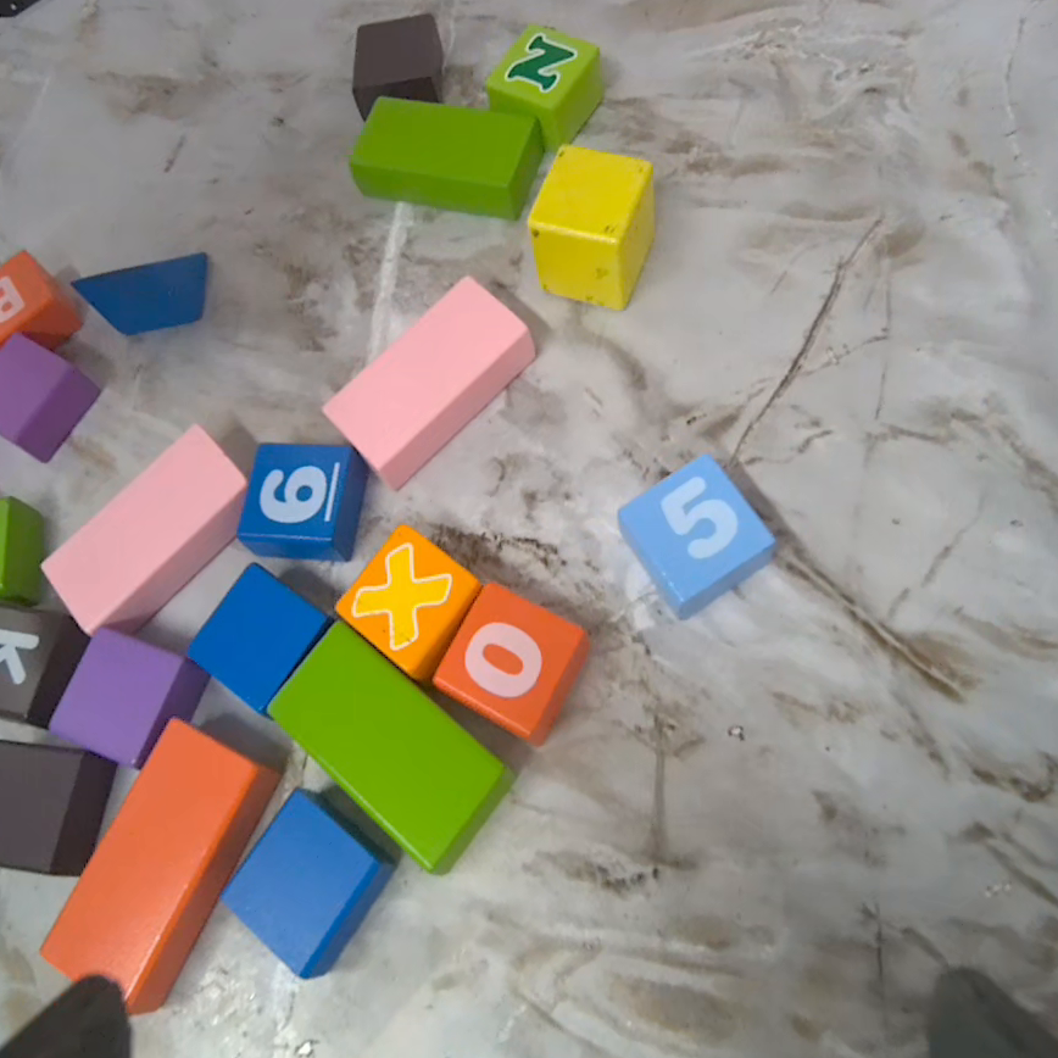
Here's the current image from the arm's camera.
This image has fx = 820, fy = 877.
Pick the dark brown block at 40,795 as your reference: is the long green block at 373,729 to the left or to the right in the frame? right
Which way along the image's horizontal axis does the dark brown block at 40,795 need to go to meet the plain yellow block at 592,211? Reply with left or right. right
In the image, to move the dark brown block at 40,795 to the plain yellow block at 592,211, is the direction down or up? up
